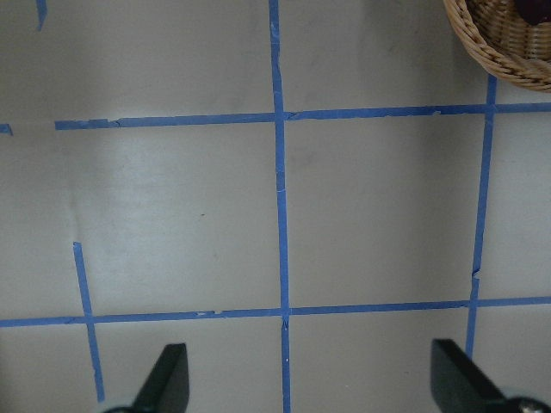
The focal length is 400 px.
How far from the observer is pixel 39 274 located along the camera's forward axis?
48.0 cm

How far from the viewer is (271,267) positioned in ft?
1.587

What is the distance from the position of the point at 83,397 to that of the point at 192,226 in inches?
11.05

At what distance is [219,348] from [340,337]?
6.08 inches

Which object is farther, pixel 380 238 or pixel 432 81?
pixel 380 238

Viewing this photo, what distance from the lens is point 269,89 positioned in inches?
16.98

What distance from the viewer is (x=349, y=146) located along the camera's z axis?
0.449 meters

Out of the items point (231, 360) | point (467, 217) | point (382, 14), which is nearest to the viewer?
point (382, 14)

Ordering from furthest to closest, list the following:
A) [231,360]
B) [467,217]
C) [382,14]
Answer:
[231,360] → [467,217] → [382,14]

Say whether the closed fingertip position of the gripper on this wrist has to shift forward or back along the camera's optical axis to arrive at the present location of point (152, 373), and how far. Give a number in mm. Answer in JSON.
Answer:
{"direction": "back", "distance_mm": 37}

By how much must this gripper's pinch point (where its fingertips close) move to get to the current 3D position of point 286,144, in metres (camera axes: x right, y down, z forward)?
(-0.001, -0.129, 0.286)

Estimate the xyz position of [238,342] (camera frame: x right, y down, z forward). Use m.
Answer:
(-0.049, 0.172, 0.509)

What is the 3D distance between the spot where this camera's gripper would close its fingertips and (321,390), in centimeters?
41.4

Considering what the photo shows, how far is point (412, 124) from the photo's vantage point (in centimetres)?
44.4

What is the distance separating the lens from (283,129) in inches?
17.42

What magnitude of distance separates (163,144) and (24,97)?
0.154 m

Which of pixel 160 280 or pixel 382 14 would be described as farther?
pixel 160 280

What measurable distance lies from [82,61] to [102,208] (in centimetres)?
16.1

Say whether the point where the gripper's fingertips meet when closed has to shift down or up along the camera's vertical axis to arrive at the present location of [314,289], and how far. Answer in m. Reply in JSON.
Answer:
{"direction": "down", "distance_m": 0.043}

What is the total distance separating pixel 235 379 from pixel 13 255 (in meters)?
0.313

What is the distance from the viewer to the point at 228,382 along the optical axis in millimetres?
523

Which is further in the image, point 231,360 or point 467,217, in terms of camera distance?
point 231,360

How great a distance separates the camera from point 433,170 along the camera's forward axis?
458 mm

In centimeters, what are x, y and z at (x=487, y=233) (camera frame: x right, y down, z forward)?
(25.4, 3.1, 48.0)

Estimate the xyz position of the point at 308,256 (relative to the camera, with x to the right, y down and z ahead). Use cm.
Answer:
(3.9, 5.9, 48.2)

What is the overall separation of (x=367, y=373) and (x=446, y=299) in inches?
5.55

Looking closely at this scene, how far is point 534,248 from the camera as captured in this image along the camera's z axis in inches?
19.15
